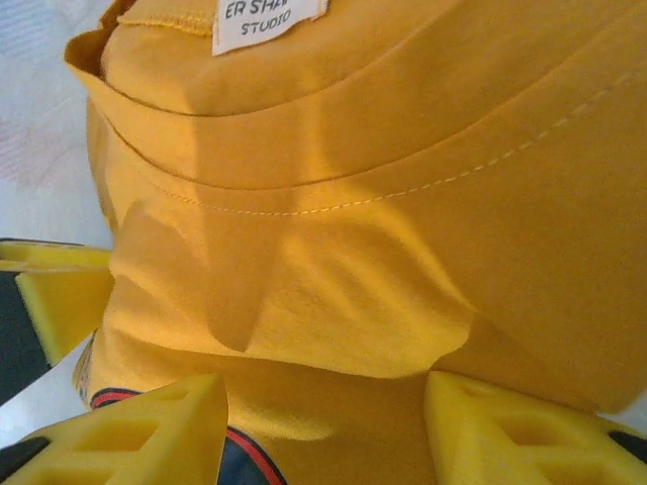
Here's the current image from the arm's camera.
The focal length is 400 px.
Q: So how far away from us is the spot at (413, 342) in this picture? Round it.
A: ~3 inches
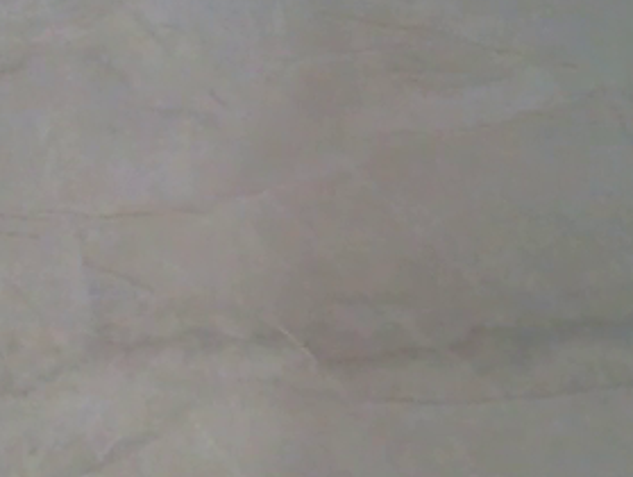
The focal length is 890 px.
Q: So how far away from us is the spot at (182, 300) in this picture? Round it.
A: ~10 inches
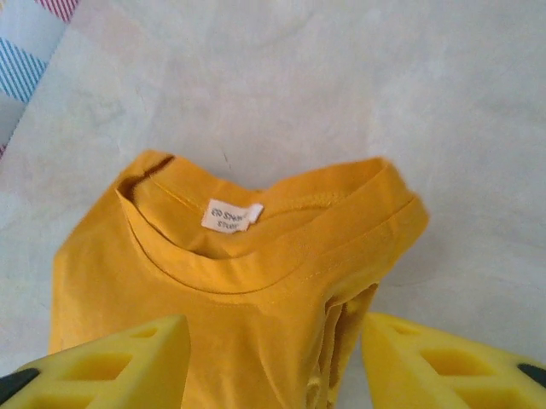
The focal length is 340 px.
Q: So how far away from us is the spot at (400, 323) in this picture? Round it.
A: ~3 inches
